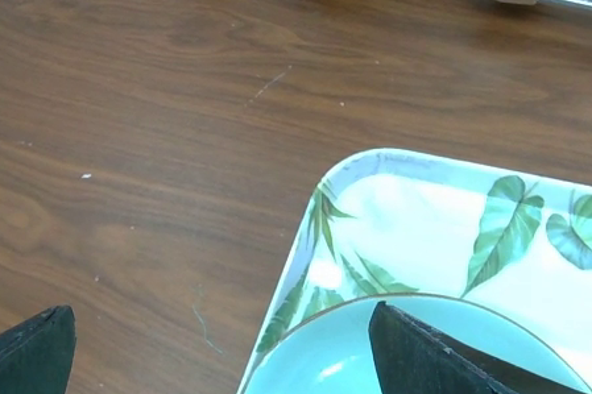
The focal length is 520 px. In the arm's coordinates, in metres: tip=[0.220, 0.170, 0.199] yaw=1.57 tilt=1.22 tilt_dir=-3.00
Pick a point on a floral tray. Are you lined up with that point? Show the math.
Floral tray: at (533, 248)
Where the gripper would land if lowered straight down: (328, 369)
Offset right in the image ≈ 0.118 m
Offset up in the image ≈ 0.064 m
Image right, in the arm's axes = (cos(yaw), sin(yaw)) = (cos(1.57), sin(1.57)) = (0.001, 1.000)
Image up, in the arm's axes = (-sin(yaw), cos(yaw)) = (-1.000, 0.001)
Move = offset right · image right + offset up · image up = 0.118 · (0.001, 1.000) + 0.064 · (-1.000, 0.001) = (-0.064, 0.118) m
Target = tip + move = (0.220, 0.170) + (-0.064, 0.118) = (0.156, 0.288) m
Length of the move = √((-0.064)² + 0.118²) = 0.134 m
Lined up (within 0.02 m)? 0.134 ≥ 0.02, so no
